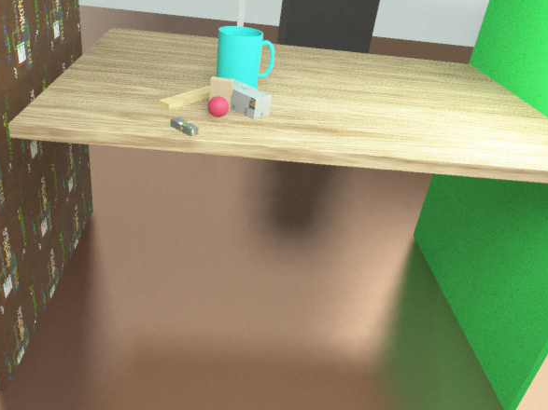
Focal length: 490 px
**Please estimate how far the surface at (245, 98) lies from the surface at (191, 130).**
about 16.3 cm

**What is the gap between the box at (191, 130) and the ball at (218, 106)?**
about 7.0 cm

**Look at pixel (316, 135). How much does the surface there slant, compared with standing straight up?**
about 90 deg

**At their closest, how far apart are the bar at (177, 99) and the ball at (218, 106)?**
about 6.4 cm

